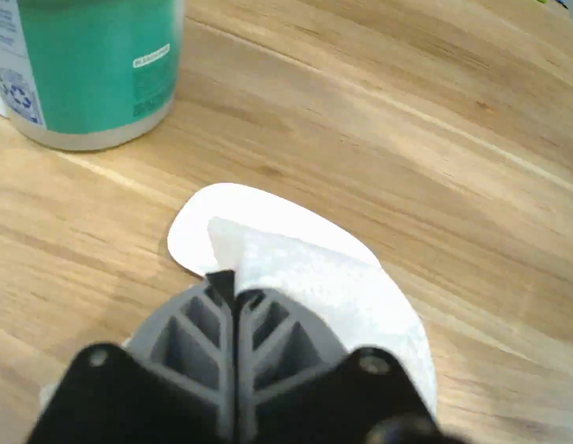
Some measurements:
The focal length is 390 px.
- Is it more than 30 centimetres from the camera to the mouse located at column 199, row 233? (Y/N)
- N
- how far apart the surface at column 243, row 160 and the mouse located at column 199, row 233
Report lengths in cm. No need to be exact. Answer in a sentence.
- They're about 7 centimetres apart.
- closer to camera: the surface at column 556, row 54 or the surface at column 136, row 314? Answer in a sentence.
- The nearer one is the surface at column 136, row 314.
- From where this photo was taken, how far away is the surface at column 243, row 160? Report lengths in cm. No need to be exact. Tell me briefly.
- 23 centimetres, roughly.
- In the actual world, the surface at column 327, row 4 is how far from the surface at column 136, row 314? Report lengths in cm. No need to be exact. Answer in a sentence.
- The distance is about 34 centimetres.
